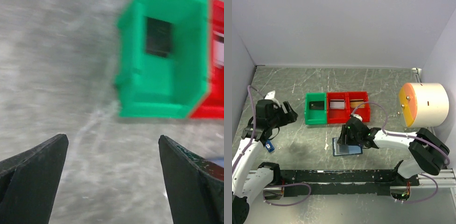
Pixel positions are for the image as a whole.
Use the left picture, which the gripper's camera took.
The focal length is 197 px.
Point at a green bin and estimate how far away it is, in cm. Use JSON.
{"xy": [170, 94], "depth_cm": 34.9}
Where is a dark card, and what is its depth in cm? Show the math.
Position in the image: (158, 36)
Edge pixels: (158, 56), (160, 20)
Size in pixels = √((160 − 158)² + (56 − 20)²) = 36 px
Physical size ≈ 6.1 cm
Depth = focal length × physical size / size in pixels = 197 × 6.1 / 36 = 33.4 cm
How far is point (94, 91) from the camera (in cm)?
30.0
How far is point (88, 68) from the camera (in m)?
0.297
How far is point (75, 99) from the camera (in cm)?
28.9
